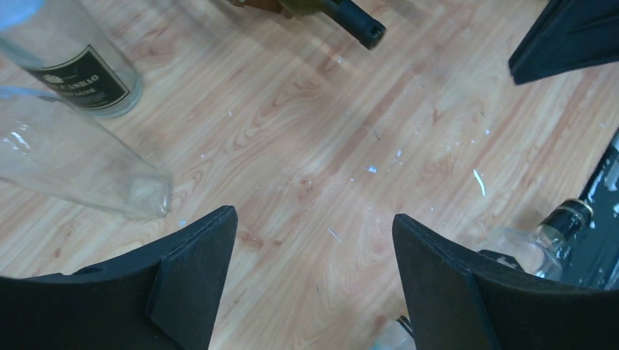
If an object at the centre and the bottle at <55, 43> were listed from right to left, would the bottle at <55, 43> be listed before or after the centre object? After
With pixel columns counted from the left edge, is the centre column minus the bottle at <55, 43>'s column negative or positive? Positive
